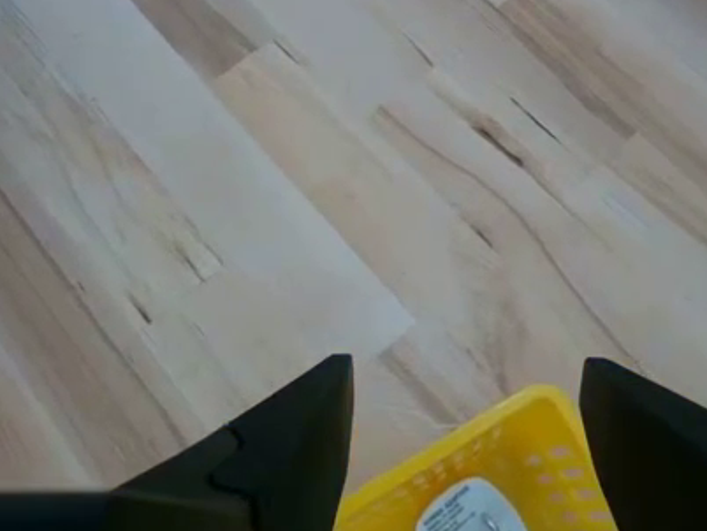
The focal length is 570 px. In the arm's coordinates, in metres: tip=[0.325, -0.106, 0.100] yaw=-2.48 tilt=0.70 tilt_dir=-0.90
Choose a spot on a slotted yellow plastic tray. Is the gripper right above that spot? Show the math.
Slotted yellow plastic tray: at (542, 426)
Going straight down, the gripper lands at: (447, 432)
Offset right in the picture ≈ 0.027 m
Offset up in the picture ≈ -0.002 m
Picture right, in the arm's axes = (cos(yaw), sin(yaw)) = (cos(-2.48), sin(-2.48)) = (-0.789, -0.614)
Picture up, in the arm's axes = (-sin(yaw), cos(yaw)) = (0.614, -0.789)
Move = offset right × picture right + offset up × picture up = 0.027 × (-0.789, -0.614) + (-0.002) × (0.614, -0.789) = (-0.023, -0.015) m
Target = tip + move = (0.325, -0.106) + (-0.023, -0.015) = (0.302, -0.121) m
Distance to move = √((-0.023)² + (-0.015)²) = 0.027 m
Lined up (within 0.02 m)? 0.027 ≥ 0.02, so no
